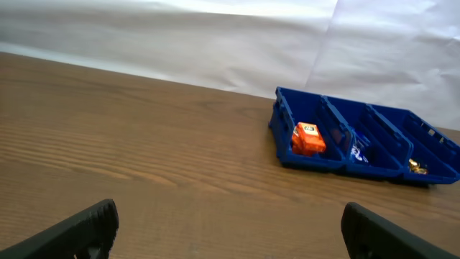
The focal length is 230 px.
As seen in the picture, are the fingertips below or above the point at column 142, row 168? below
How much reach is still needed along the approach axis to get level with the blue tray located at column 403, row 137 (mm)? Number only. 279
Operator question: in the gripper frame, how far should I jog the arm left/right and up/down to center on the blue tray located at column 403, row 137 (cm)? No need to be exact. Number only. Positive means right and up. 27, -11
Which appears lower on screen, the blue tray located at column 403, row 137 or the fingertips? the fingertips
